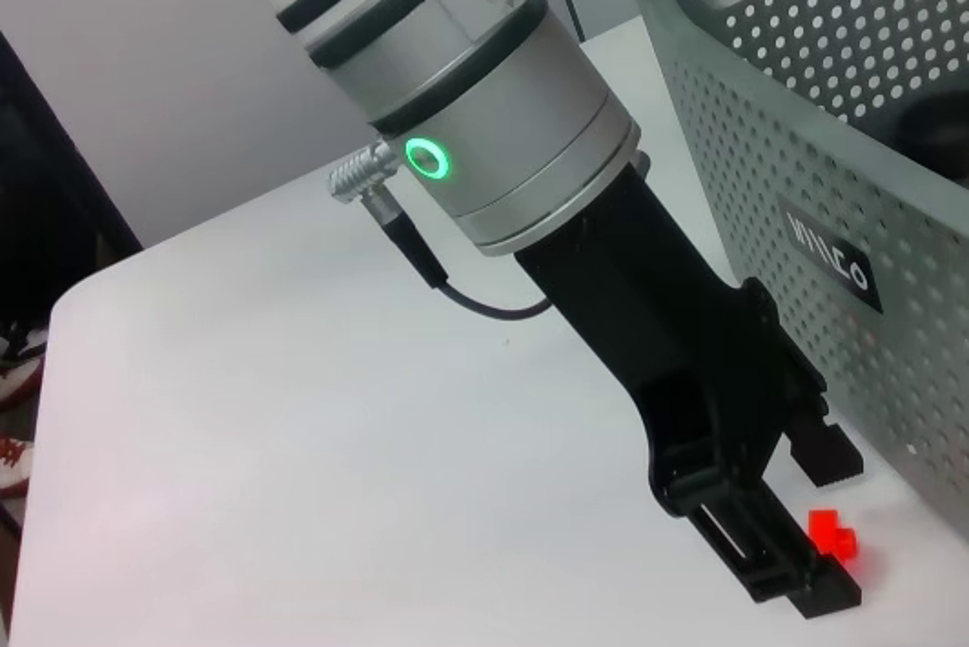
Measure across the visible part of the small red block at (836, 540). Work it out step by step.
True size ≈ 2.0 cm
Edges: (812, 511), (852, 560)
Size in the image = √((852 - 812)² + (560 - 511)²) = 63 px
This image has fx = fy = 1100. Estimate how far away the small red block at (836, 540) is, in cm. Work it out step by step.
Depth = focal length · true size / size in the image = 1100 · 2.0 / 63 = 34.9 cm
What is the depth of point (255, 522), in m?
0.488
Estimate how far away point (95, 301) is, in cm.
71.5
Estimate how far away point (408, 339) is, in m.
0.563
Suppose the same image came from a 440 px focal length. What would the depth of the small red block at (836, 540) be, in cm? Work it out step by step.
Depth = focal length · true size / size in the image = 440 · 2.0 / 63 = 14.0 cm
